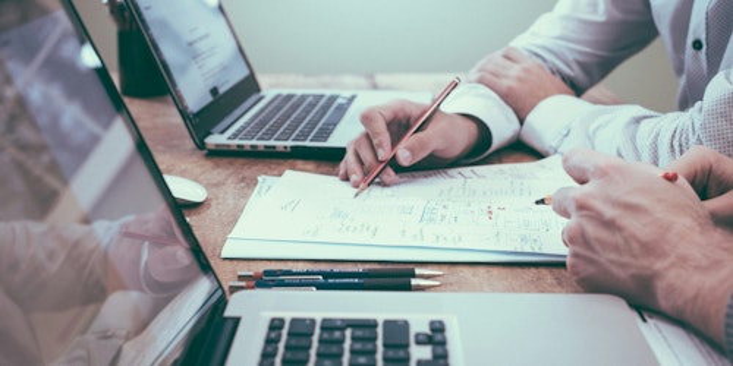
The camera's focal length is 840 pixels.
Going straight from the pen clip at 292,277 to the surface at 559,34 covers 554 mm.
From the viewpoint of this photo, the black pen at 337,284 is 572 mm away.
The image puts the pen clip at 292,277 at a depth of 587 mm.
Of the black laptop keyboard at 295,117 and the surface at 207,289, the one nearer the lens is the surface at 207,289.
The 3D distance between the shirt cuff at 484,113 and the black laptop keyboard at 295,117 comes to 204 mm.
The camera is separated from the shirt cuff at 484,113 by 822 mm.
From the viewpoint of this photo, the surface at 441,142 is 760 mm away.
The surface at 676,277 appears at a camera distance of 552 mm.
